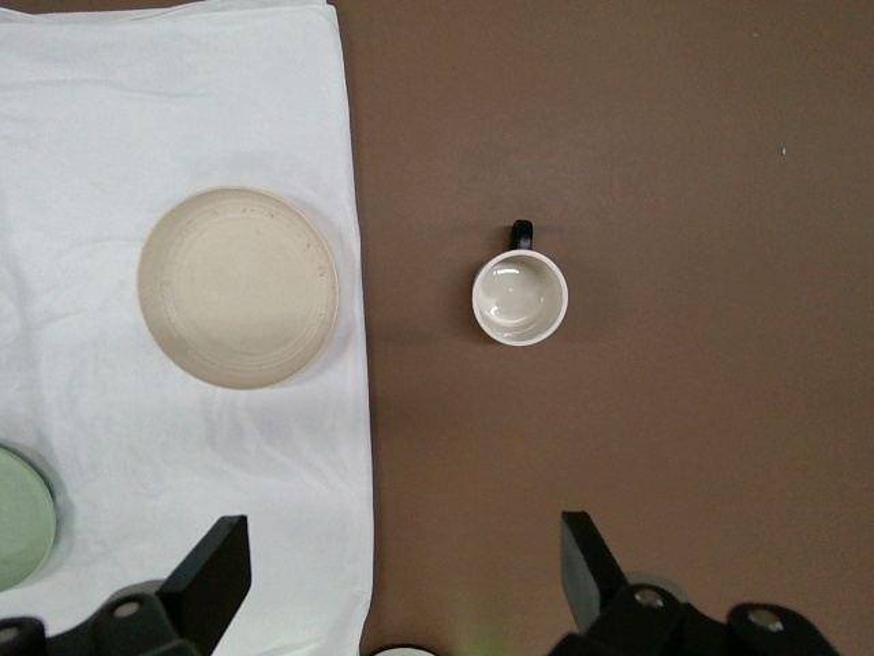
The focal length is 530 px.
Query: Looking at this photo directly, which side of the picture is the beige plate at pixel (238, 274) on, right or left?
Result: left
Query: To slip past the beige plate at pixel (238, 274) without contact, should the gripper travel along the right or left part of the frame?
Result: right
